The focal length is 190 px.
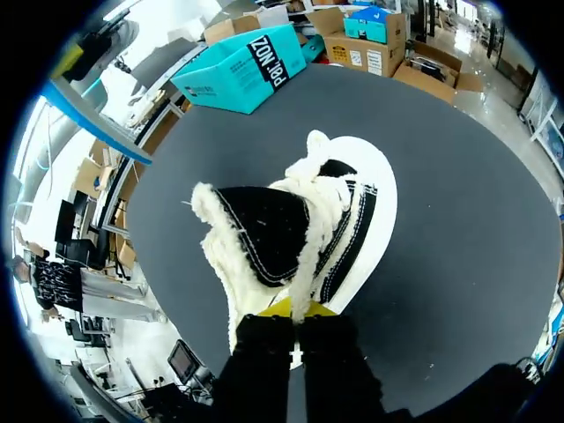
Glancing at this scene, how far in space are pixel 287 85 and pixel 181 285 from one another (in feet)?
1.603

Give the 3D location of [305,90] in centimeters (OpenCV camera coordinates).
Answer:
(2.4, -29.3, 32.5)

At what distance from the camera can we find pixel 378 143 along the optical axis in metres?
0.243

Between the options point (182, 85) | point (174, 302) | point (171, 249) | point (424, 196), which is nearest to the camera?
point (424, 196)

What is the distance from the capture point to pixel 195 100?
1.378 feet

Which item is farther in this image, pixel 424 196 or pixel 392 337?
pixel 424 196

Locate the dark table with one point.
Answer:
(458,220)

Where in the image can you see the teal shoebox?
[246,66]

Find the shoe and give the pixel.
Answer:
[299, 229]

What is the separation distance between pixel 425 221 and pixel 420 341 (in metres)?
0.154

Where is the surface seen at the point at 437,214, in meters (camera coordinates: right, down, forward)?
(0.189, -0.014, 0.191)

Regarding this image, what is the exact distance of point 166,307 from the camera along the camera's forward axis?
28.1 cm

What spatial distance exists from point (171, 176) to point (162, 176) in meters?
0.054

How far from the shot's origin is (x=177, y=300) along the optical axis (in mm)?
276

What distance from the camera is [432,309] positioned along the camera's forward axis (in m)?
0.162

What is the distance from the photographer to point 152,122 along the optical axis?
818 mm

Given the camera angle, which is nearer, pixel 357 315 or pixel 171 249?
pixel 357 315

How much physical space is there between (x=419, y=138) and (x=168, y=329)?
195.9 cm

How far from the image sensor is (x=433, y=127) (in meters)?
0.221

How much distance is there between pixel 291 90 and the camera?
0.338 m
